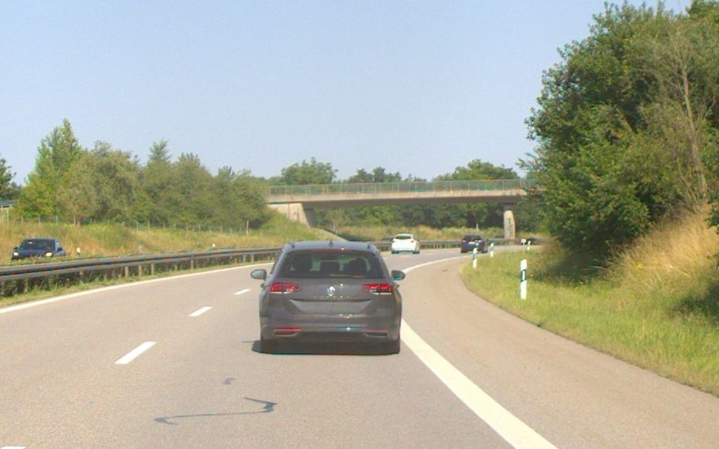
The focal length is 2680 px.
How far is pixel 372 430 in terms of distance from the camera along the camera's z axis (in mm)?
20097

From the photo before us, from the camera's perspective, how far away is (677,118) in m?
67.8

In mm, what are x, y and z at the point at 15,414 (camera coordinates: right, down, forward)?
(-2739, 1509, 21246)

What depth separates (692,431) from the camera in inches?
802

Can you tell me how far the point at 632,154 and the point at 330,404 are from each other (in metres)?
53.9

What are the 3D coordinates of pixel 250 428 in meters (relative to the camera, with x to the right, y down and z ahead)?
(-0.84, 1.55, 20.55)

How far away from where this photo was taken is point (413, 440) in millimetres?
19262

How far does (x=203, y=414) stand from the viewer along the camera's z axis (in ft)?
71.2

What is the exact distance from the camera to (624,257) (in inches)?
3056

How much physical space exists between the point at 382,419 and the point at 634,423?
6.55ft

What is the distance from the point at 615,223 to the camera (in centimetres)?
7642

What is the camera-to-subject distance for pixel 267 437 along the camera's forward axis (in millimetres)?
19509

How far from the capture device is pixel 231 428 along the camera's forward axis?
20531 millimetres

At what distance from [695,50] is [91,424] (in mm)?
57046

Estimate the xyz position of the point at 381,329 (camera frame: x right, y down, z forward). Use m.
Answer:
(0.26, 1.22, 31.24)
